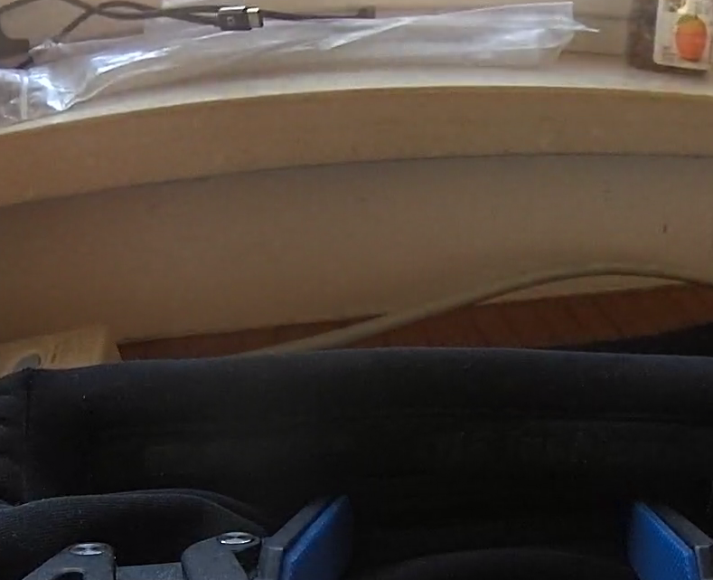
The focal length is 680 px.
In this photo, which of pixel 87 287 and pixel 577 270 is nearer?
pixel 87 287

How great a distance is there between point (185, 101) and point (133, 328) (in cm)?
9.9

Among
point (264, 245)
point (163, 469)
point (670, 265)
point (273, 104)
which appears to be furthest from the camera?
point (670, 265)

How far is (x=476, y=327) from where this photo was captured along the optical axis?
0.955 ft

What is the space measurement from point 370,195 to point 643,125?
116 mm

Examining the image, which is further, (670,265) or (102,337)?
(670,265)

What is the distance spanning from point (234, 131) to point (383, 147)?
5.5 centimetres

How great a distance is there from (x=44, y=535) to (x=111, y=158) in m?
0.155

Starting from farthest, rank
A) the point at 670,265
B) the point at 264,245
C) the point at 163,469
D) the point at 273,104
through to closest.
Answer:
1. the point at 670,265
2. the point at 264,245
3. the point at 273,104
4. the point at 163,469

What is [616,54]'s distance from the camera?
1.135 feet

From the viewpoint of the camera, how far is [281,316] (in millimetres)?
290

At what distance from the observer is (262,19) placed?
0.939ft

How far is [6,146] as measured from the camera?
8.97 inches

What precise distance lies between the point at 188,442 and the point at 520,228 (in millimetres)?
203

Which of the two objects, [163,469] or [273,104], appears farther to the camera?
[273,104]

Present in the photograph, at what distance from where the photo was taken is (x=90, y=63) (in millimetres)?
274

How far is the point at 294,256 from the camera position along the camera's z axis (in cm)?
28.1

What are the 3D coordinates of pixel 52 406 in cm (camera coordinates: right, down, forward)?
(-7.1, 2.5, 14.4)

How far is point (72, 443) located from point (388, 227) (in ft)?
0.563

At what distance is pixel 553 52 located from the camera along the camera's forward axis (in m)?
0.291

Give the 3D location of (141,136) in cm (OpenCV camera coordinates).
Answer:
(-8.0, -5.6, 23.5)

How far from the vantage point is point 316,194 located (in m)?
0.270

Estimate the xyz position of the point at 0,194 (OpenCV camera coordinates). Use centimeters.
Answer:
(-14.0, -3.8, 23.5)
